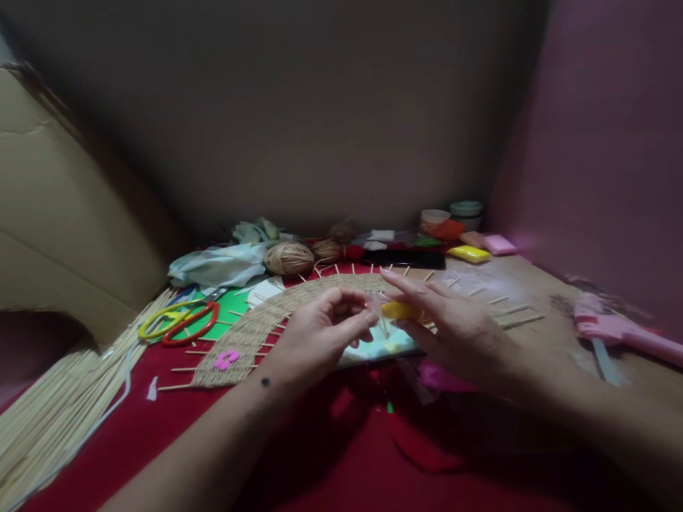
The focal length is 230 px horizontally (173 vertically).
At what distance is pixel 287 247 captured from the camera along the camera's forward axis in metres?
0.422

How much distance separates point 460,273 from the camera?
0.407 meters

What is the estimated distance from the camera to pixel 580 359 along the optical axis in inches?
9.73

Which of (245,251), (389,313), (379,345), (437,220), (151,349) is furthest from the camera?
(437,220)

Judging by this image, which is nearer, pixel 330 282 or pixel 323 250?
pixel 330 282

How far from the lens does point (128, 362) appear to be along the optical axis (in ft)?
0.954

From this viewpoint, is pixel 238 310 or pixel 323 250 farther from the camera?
pixel 323 250

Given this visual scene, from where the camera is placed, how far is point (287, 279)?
435mm

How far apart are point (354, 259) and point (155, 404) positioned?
384mm

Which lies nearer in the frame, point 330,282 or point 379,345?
point 379,345

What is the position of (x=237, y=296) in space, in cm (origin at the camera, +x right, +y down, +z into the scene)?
(-18.8, 9.7, 40.3)

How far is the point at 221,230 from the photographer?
50.7 cm

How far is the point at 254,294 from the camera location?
1.308 ft

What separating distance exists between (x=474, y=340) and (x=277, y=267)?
13.11 inches

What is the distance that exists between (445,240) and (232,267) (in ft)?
1.503

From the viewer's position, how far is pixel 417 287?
0.606 feet

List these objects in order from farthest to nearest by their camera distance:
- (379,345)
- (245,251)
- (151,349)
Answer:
(245,251) → (151,349) → (379,345)

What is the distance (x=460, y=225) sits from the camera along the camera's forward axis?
49.3cm

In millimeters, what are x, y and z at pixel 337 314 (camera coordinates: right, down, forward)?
(-4, 76, 222)

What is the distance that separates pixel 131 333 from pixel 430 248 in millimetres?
556

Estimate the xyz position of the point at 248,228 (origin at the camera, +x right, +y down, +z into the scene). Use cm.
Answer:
(-19.6, -7.8, 47.3)

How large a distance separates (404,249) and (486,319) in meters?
0.337

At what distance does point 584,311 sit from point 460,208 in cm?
32.3
